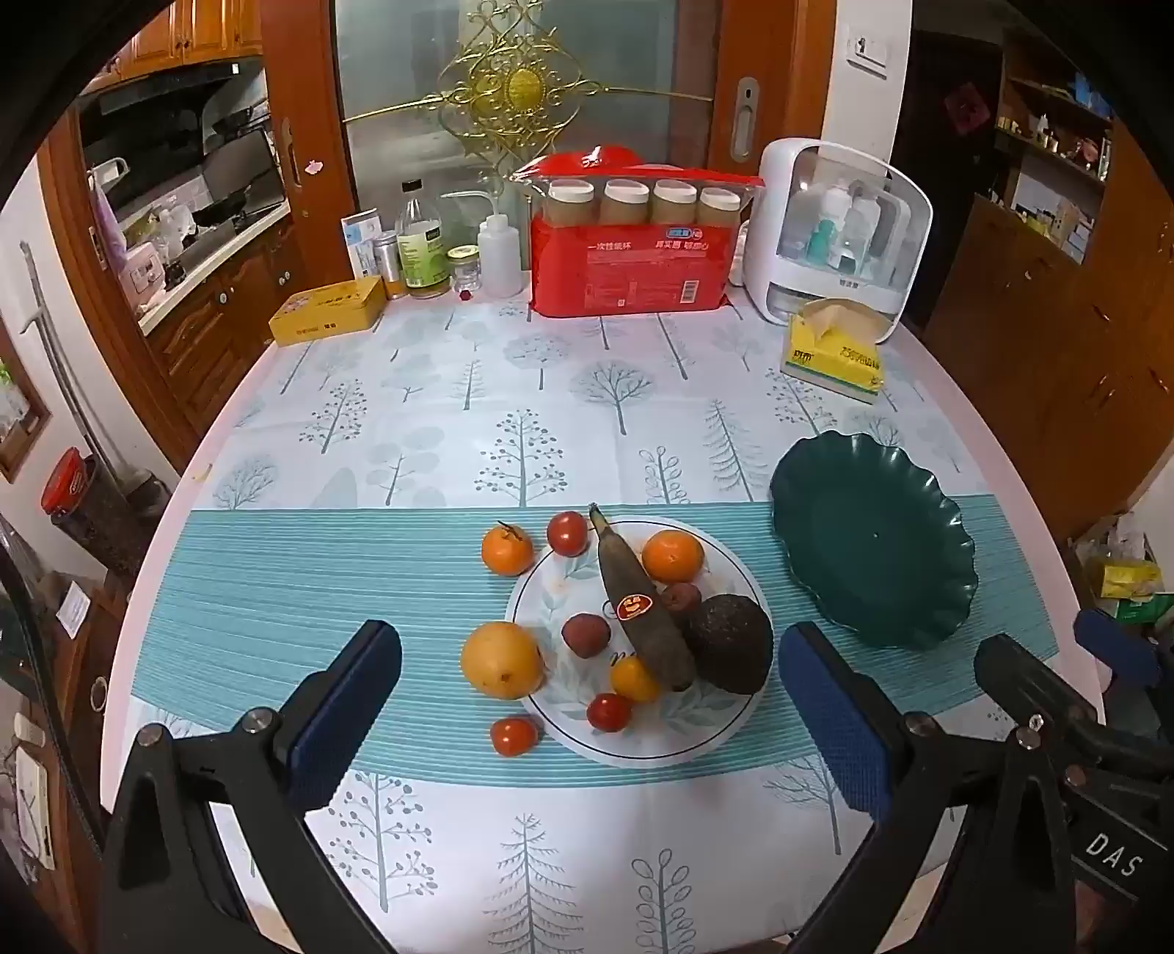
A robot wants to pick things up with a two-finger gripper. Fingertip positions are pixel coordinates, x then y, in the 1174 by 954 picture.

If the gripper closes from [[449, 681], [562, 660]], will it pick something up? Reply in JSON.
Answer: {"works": true}

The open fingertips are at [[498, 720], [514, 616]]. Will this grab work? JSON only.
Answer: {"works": true}

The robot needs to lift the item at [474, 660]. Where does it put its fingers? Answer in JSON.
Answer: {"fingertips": [[455, 688], [552, 644]]}

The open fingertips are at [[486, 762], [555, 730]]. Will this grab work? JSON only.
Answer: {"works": true}

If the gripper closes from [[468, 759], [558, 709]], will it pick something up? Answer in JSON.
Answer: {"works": true}

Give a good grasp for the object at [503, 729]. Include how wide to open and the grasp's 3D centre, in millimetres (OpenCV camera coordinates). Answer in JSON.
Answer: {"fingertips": [[490, 720], [540, 756]], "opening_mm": 41, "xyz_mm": [-46, 158, 264]}

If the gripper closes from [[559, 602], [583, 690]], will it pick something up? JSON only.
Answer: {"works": true}

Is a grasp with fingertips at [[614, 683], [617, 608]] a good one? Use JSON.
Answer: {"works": false, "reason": "slips"}

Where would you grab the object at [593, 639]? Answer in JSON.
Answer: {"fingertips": [[577, 605], [595, 679]]}

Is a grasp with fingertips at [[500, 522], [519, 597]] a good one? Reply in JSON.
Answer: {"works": true}

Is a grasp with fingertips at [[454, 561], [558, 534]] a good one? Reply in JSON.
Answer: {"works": false, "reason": "blocked"}

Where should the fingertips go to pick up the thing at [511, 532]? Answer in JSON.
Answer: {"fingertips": [[480, 587], [536, 529]]}

